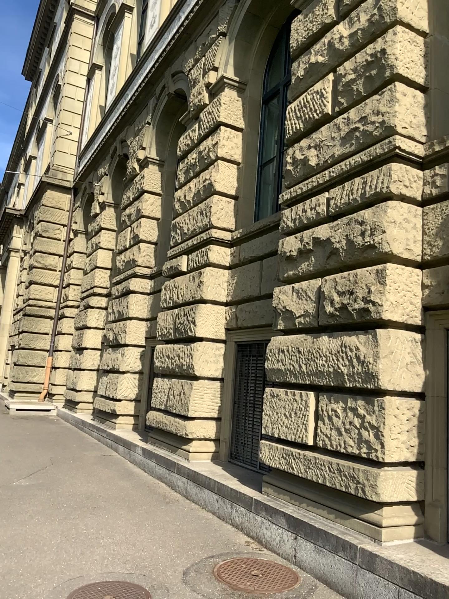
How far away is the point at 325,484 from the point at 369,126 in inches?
119

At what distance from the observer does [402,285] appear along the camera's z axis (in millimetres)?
3842

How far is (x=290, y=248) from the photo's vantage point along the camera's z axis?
492cm

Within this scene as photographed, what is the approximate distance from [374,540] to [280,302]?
86.6 inches

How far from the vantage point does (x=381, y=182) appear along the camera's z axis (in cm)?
406

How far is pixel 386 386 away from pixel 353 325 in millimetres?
577

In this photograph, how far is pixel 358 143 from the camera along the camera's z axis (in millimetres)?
4379

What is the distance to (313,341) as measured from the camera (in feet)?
14.3

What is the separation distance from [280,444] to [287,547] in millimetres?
838

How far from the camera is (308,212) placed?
15.8 ft

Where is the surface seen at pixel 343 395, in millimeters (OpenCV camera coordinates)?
(959, 816, 3977)

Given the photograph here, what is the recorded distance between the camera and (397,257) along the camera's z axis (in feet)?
12.8

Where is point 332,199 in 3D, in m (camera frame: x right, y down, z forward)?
(0.99, -0.86, 4.53)

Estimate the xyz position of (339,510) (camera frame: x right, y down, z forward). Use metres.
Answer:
(0.89, 1.67, 3.84)

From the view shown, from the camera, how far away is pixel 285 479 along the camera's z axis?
4465mm

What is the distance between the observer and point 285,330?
189 inches

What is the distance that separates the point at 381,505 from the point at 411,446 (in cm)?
47
